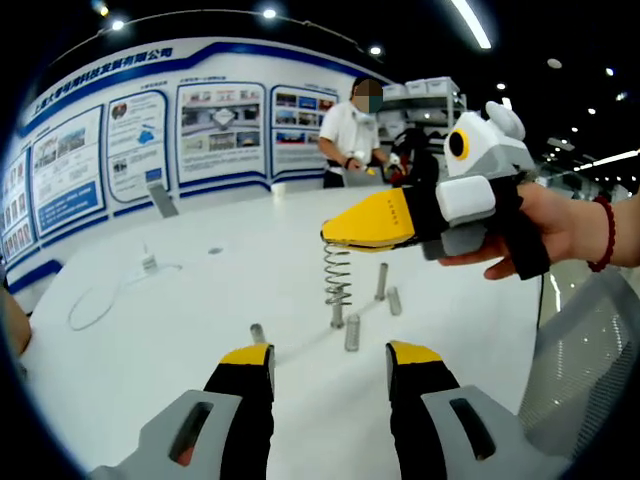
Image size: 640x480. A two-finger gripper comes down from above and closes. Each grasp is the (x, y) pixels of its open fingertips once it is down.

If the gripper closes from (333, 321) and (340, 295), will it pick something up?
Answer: Yes

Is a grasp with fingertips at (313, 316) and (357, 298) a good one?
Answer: Yes

